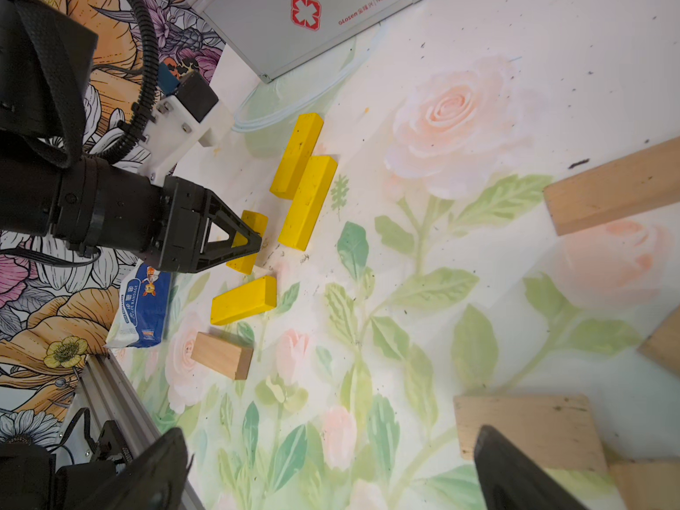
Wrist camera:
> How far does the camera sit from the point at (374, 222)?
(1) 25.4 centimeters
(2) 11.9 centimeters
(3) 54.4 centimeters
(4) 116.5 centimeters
1
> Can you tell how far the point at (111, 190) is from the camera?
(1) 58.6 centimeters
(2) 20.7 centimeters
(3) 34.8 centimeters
2
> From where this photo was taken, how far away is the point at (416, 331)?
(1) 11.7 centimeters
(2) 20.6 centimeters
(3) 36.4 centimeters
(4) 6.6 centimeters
2
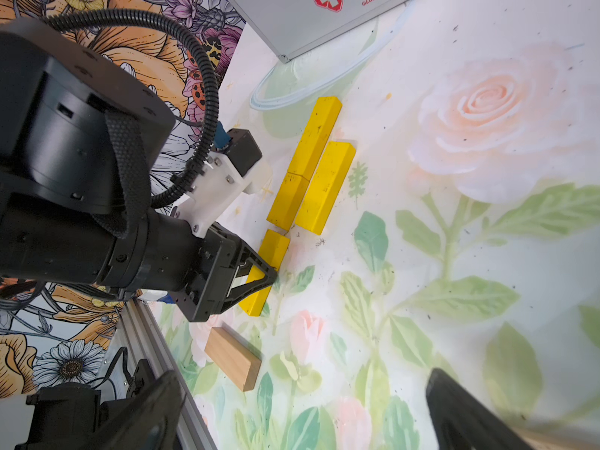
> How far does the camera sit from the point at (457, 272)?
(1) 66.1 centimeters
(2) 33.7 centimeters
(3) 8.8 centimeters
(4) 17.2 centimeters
4
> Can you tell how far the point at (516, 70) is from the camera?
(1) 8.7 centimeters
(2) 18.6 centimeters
2
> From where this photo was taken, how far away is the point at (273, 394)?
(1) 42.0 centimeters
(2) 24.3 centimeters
2
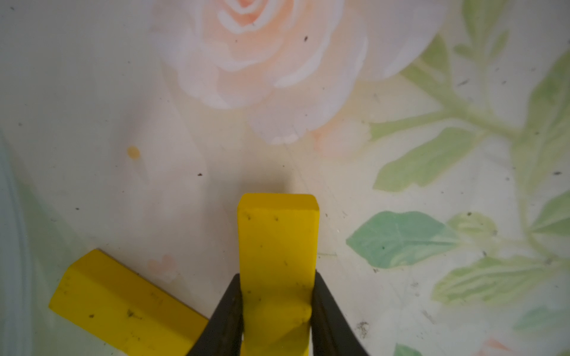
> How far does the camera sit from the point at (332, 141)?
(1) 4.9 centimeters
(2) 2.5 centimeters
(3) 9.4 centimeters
3
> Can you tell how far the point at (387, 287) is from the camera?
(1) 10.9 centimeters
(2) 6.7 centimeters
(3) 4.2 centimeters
1
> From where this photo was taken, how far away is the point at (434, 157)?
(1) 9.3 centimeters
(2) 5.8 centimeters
1
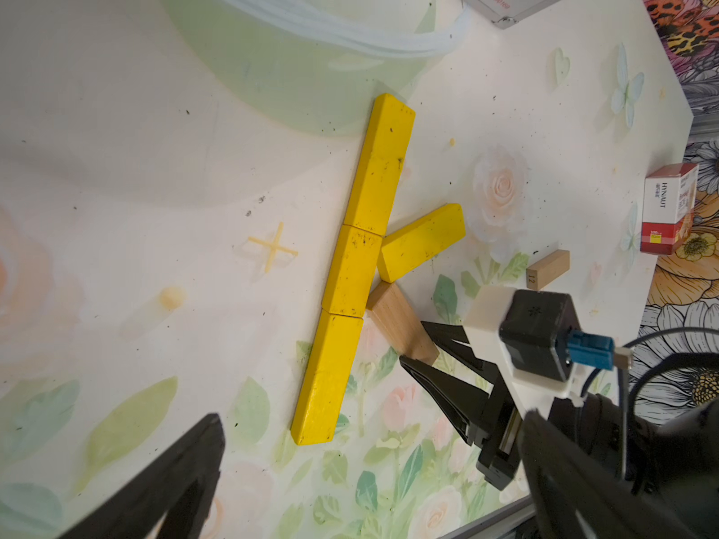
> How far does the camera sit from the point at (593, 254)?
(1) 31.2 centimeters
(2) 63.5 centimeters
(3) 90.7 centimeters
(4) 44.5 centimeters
4
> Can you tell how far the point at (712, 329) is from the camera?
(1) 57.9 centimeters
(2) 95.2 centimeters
1
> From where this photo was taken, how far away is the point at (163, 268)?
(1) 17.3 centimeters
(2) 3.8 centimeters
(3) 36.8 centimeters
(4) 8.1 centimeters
1
